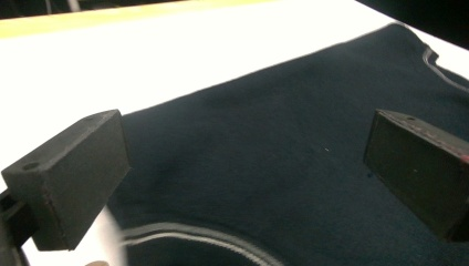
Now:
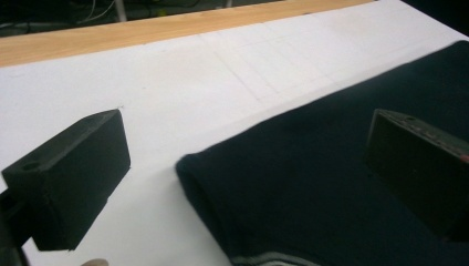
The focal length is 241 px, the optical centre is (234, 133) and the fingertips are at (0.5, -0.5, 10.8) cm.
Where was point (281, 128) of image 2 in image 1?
[203, 102]
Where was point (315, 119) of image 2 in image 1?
[241, 93]
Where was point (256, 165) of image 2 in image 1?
[169, 136]
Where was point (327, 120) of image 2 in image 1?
[255, 94]
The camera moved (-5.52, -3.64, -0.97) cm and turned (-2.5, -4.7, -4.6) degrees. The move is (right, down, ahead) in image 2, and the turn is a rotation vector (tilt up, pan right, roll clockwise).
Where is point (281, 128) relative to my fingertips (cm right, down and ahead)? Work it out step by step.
Same point in image 1: (203, 102)
Lens distortion: small
With the camera's turn undone = (203, 102) rotated by (2.5, 4.7, 4.6) degrees = (226, 90)
Disparity in x = 226 − 281 = -55 px
Pixels from centre = 226 − 234 = -8 px
Depth = (focal length × move right − pixels from centre × move ahead) / disparity = (241 × (-5.52) − (-8) × (-0.97)) / (-55) = (-1330.32 − 7.76) / (-55) = -1338.08 / (-55) = 24.3 cm
Right of the camera = (x − centre x) × depth / focal length = (281 − 234) × 24.3 / 241 = 4.7 cm
Down from the camera = (y − centre y) × depth / focal length = (128 − 133) × 24.3 / 241 = -0.5 cm
Offset = (right, down, depth) − fingertips = (4.7, -0.5, 24.3) − (0.5, -0.5, 10.8) = (4.2, 0.0, 13.5) cm
Between the fingers? no
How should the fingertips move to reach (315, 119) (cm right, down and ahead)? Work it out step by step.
Same point in image 1: (241, 93)
Lens distortion: small
With the camera's turn undone = (241, 93) rotated by (2.5, 4.7, 4.6) degrees = (265, 83)
Disparity in x = 265 − 315 = -50 px
Pixels from centre = 265 − 234 = 31 px
Depth = (focal length × move right − pixels from centre × move ahead) / disparity = (241 × (-5.52) − 31 × (-0.97)) / (-50) = (-1330.32 − (-30.07)) / (-50) = -1300.25 / (-50) = 26.0 cm
Right of the camera = (x − centre x) × depth / focal length = (315 − 234) × 26.0 / 241 = 8.7 cm
Down from the camera = (y − centre y) × depth / focal length = (119 − 133) × 26.0 / 241 = -1.5 cm
Offset = (right, down, depth) − fingertips = (8.7, -1.5, 26.0) − (0.5, -0.5, 10.8) = (8.2, -1.0, 15.2) cm
Between the fingers? no
